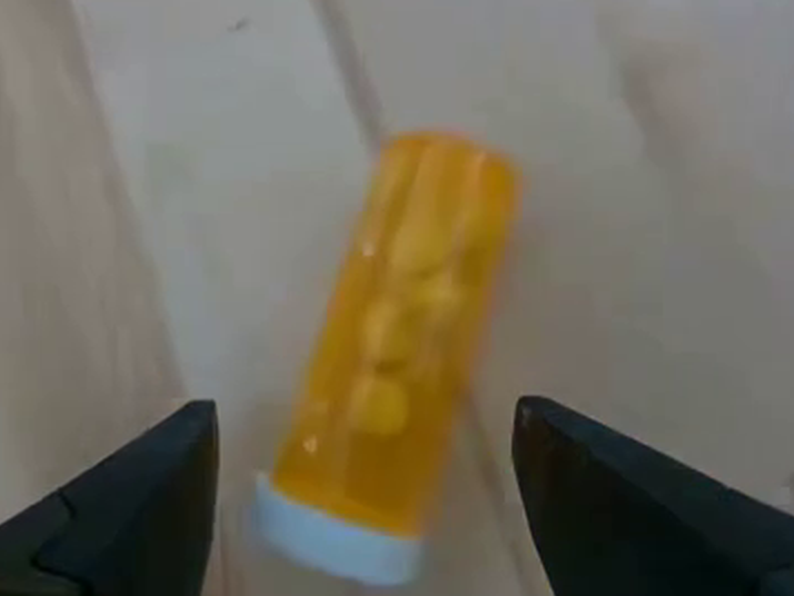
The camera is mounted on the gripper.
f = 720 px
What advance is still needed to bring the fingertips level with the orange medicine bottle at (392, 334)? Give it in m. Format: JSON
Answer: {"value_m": 0.005}
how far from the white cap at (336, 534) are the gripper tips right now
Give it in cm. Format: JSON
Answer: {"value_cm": 1.5}
